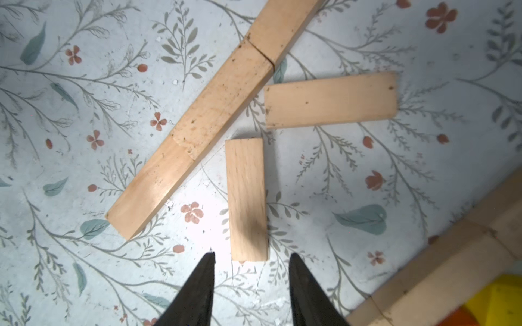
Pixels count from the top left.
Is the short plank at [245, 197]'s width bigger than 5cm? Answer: no
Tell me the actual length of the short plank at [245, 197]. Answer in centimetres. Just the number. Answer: 7.5
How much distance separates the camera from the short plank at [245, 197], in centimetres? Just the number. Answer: 11.9
